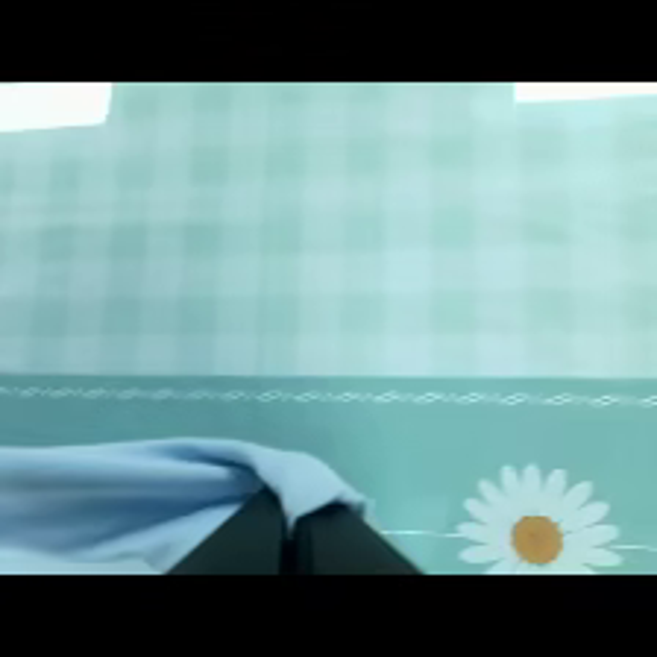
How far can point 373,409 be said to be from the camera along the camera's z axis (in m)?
0.58

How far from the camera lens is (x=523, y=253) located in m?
0.58

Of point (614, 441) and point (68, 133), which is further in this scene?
point (68, 133)

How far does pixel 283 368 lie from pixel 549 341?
228mm

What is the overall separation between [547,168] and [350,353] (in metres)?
0.24

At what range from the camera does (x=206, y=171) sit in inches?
26.32

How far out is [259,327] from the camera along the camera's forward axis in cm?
61.9

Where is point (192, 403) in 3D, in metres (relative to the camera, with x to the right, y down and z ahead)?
(-0.086, 0.034, 0.619)

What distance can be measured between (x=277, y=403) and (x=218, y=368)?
0.214 feet

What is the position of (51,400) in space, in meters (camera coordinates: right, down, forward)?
(-0.226, 0.033, 0.651)

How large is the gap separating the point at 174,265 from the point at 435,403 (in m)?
0.28

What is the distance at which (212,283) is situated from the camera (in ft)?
2.10

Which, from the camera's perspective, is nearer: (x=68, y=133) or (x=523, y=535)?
(x=523, y=535)

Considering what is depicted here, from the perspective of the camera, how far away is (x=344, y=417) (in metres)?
0.59

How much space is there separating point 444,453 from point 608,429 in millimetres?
128

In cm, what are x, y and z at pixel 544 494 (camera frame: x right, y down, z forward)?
(20.5, 10.1, 53.3)

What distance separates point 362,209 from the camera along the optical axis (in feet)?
2.05

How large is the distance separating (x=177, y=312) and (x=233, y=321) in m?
0.06

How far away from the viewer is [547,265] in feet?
1.89

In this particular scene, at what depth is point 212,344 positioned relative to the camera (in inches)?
24.64
